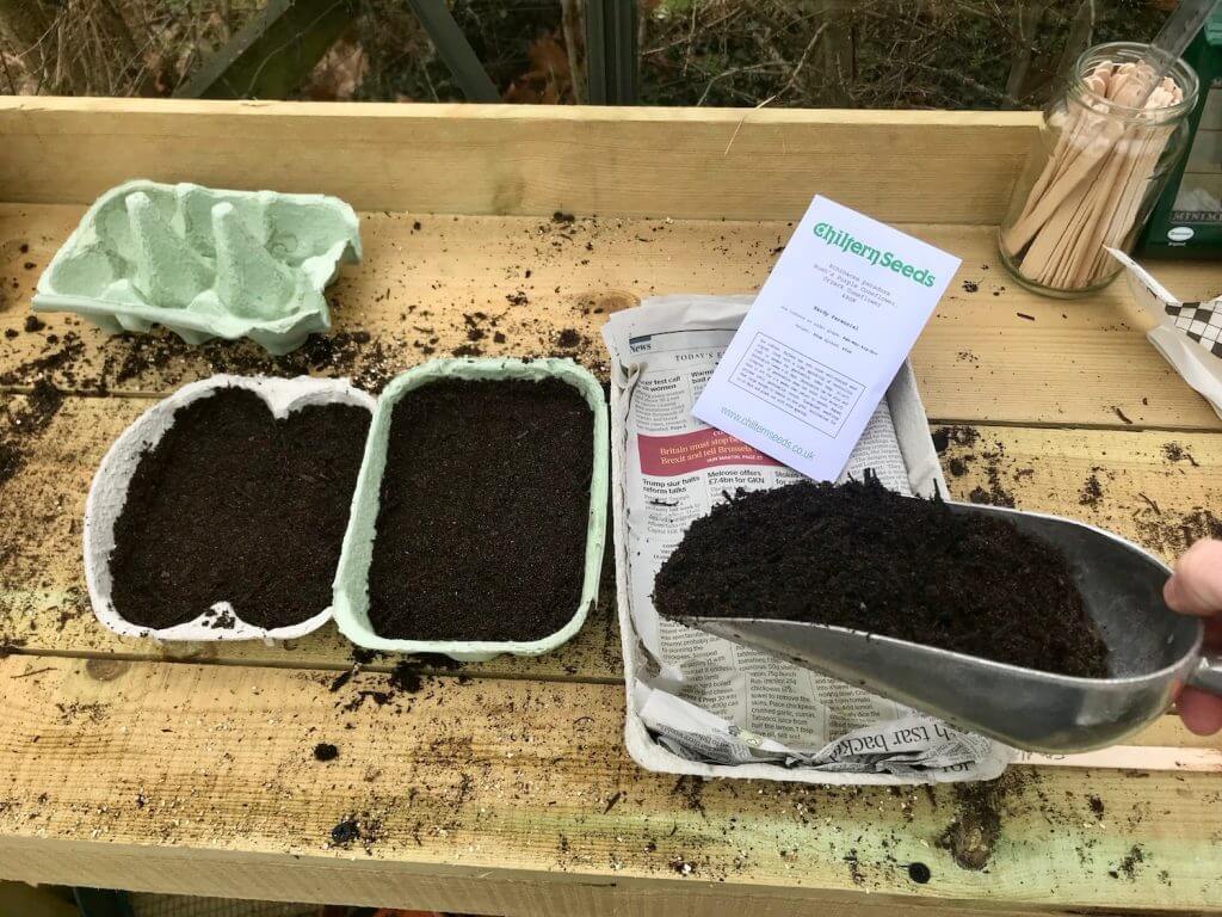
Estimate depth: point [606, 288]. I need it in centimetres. 55.5 centimetres
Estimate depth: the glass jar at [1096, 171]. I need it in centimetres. 47.4 centimetres
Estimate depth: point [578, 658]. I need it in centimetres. 44.3 centimetres
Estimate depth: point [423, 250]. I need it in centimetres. 57.8 centimetres
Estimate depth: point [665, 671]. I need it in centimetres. 41.4 centimetres
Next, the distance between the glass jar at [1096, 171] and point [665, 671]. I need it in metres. 0.308 metres
